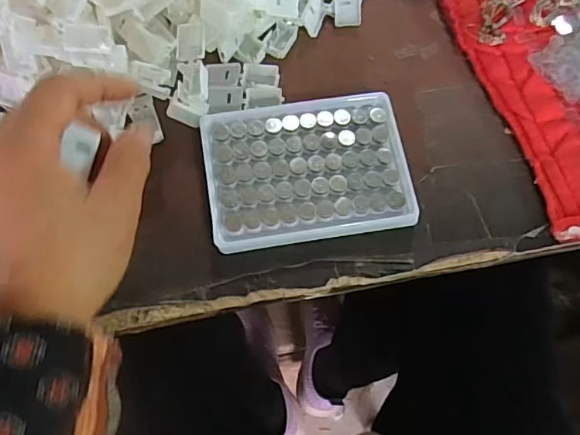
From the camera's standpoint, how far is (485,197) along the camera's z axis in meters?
0.353

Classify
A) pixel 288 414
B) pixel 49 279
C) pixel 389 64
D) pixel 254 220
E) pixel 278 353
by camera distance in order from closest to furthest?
pixel 49 279
pixel 254 220
pixel 389 64
pixel 288 414
pixel 278 353

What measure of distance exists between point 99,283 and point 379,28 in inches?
11.28

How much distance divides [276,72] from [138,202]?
16.8 centimetres

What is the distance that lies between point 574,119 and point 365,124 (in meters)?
0.154

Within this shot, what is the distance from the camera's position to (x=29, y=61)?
0.323 m

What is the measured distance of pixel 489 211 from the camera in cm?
34.9

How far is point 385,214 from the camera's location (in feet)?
1.102

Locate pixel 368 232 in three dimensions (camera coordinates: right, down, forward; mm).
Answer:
(51, 10, 337)

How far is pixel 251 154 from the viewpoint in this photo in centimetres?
34.6

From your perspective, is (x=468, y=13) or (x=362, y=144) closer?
(x=362, y=144)

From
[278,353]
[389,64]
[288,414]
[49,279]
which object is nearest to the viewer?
[49,279]

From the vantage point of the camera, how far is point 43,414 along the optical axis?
202 mm

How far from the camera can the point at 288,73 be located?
1.266ft

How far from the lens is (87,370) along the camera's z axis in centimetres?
21.6

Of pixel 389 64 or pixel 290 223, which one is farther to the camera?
pixel 389 64

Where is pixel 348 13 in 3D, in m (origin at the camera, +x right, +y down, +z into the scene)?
(0.044, -0.155, 0.396)

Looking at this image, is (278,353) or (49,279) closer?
(49,279)

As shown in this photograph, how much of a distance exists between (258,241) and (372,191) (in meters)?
0.080

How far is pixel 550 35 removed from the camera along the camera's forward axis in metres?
0.393

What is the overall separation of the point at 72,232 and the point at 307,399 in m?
0.668

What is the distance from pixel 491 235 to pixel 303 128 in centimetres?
14.3

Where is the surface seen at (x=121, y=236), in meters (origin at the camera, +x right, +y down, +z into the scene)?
(-0.078, 0.009, 0.242)
